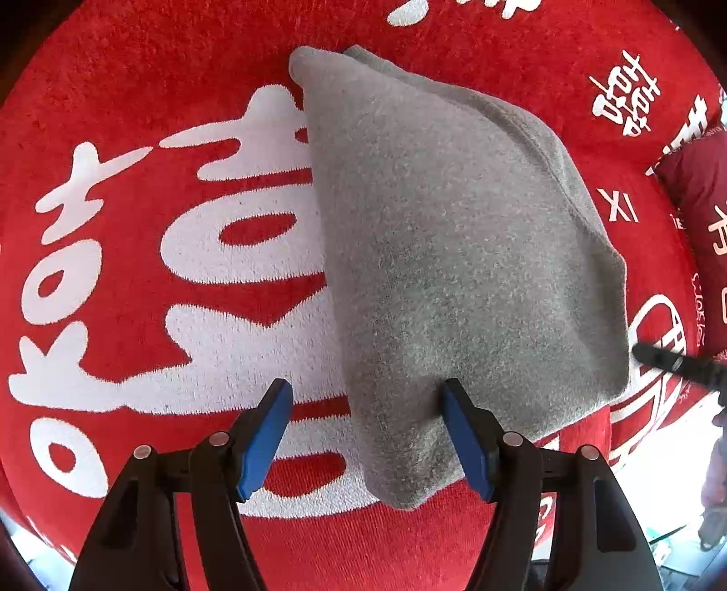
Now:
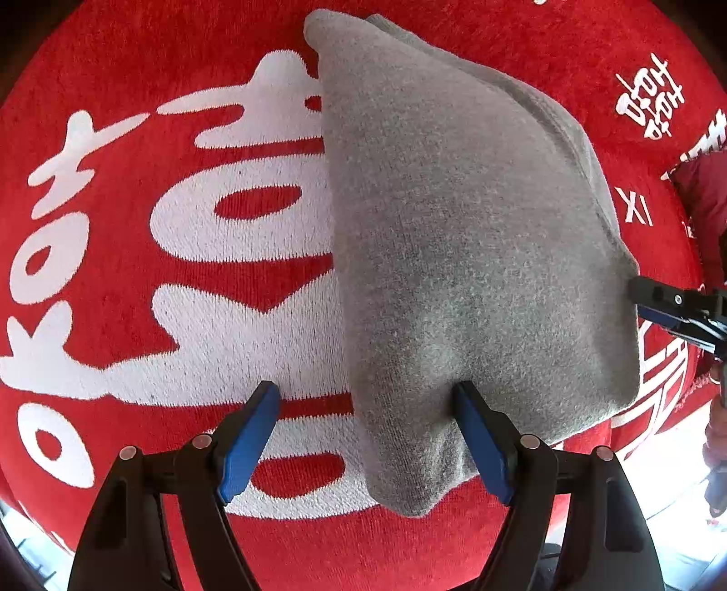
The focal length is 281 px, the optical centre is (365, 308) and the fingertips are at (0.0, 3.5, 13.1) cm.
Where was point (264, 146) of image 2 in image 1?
[260, 177]
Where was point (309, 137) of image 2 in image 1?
[300, 168]
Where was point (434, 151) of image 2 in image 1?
[402, 173]
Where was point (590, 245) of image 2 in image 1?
[563, 245]
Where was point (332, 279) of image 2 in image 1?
[326, 294]
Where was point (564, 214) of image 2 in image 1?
[533, 218]
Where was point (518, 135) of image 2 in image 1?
[486, 150]
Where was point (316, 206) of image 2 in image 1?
[309, 231]
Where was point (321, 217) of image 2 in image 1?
[313, 240]
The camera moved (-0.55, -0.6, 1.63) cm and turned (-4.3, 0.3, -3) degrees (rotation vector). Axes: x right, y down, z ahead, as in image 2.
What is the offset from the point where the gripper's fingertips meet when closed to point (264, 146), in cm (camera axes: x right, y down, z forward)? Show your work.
Match in image 1: (260, 177)
Lens distortion: too large to triangulate
Depth ≈ 13.8 cm
Right of the camera ≈ -6.0 cm
Down from the camera ≈ -9.6 cm
Offset = (right, down, depth) − fingertips = (-6.0, -9.6, 13.8) − (0.0, 3.5, 13.1) = (-6.0, -13.1, 0.7) cm
Between the fingers? no
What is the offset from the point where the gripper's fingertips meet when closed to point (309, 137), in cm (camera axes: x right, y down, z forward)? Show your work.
Match in image 1: (300, 168)
Lens distortion: too large to triangulate
Depth ≈ 14.5 cm
Right of the camera ≈ -3.4 cm
Down from the camera ≈ -10.4 cm
Offset = (right, down, depth) − fingertips = (-3.4, -10.4, 14.5) − (0.0, 3.5, 13.1) = (-3.4, -13.9, 1.4) cm
Between the fingers? no
